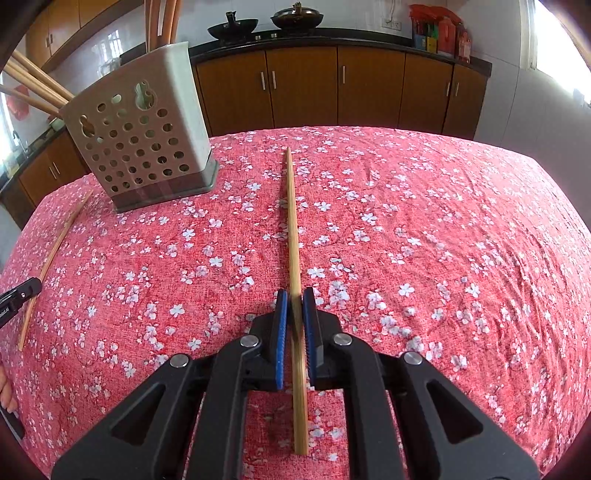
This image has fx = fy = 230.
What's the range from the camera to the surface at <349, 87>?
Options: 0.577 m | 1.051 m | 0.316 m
1.051 m
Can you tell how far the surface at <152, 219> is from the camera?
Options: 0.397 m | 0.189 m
0.189 m
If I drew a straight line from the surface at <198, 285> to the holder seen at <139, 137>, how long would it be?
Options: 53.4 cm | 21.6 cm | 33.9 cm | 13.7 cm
13.7 cm
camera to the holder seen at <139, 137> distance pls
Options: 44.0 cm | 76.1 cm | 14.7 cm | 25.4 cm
14.7 cm
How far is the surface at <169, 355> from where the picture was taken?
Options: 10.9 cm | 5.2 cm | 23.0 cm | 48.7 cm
10.9 cm
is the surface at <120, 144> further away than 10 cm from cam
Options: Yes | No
Yes
